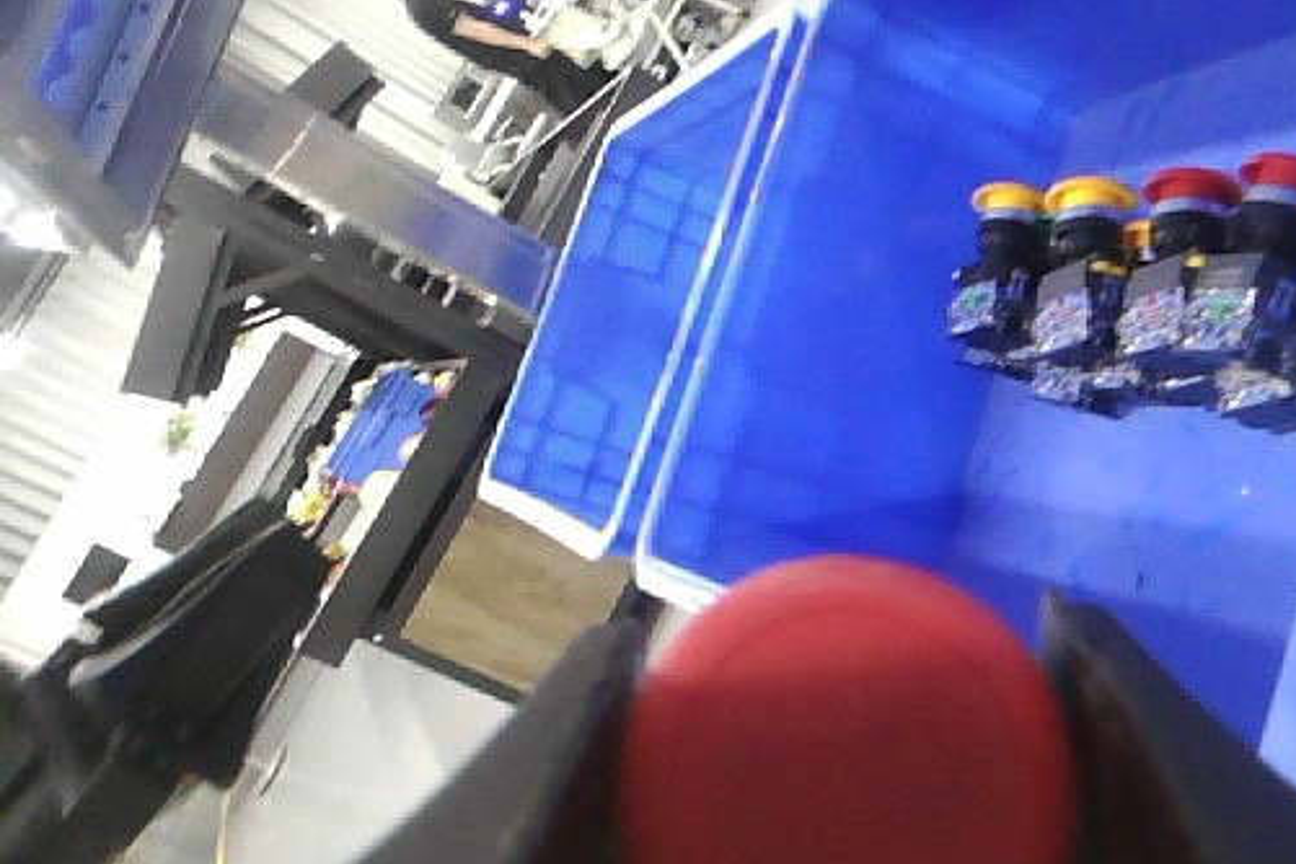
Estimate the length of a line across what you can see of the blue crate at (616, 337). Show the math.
Real span ~ 32.6 cm
Opposite edges: (549, 535), (709, 59)
Apparent span = sqrt((709 - 549)**2 + (535 - 59)**2) = 502 px
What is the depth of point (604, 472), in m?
1.067
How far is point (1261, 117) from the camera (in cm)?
55.7
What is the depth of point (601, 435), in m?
1.068
